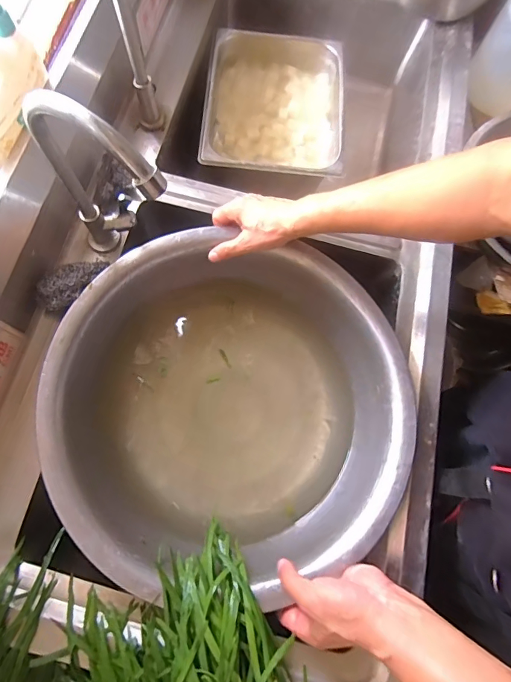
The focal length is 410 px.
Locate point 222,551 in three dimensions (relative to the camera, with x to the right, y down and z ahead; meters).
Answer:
(-0.040, 0.242, 0.500)

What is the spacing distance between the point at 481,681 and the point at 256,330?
45.6cm

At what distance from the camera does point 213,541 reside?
0.508 meters

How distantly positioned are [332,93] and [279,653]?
0.896 m

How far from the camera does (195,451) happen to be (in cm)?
63.3

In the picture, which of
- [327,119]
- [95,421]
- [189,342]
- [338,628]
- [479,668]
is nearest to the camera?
[479,668]

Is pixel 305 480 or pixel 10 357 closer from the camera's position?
pixel 10 357

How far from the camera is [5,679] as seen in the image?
487mm

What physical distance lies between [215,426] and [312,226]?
13.39 inches

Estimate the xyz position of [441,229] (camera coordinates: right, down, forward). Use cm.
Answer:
(19.0, -11.6, 42.8)

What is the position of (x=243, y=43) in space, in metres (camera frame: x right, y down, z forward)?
(-0.025, -0.598, 0.776)

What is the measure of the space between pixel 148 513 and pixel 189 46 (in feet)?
2.518

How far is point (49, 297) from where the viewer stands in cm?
50.6

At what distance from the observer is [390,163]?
846 millimetres

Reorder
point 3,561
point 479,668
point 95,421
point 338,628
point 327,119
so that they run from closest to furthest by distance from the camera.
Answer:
1. point 479,668
2. point 338,628
3. point 3,561
4. point 95,421
5. point 327,119

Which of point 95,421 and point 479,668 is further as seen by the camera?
point 95,421

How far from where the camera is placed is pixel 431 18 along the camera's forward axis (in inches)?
29.77

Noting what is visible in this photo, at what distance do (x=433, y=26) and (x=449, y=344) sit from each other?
596 millimetres

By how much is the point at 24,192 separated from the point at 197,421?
1.343 feet

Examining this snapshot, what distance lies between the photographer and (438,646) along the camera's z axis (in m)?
0.388

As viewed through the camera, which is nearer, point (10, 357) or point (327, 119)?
point (10, 357)

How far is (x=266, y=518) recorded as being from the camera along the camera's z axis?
2.005ft

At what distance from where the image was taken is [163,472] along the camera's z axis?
608mm
